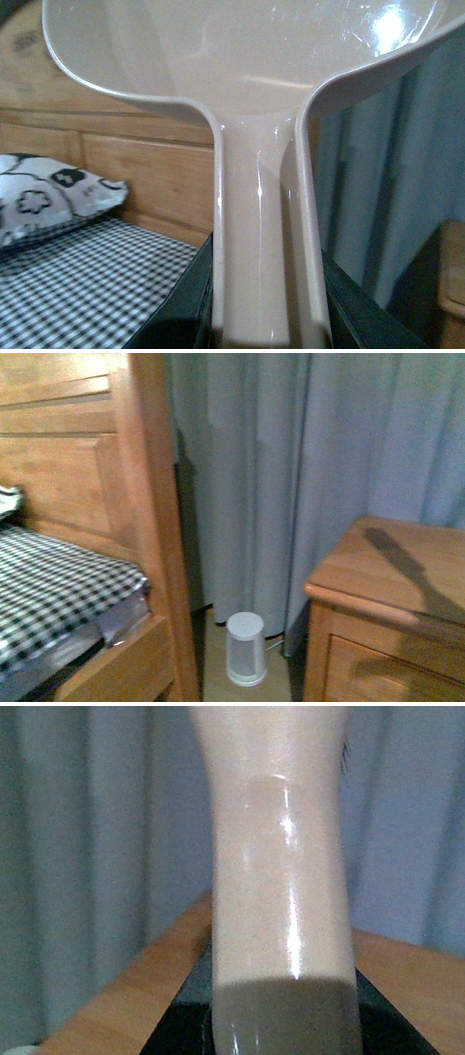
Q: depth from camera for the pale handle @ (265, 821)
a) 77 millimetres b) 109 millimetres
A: a
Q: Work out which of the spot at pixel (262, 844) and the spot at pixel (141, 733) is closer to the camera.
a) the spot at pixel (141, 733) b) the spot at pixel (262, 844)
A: b
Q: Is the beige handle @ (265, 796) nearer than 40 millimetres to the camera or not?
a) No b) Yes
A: a
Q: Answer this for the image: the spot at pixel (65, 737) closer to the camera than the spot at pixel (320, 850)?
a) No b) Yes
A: a
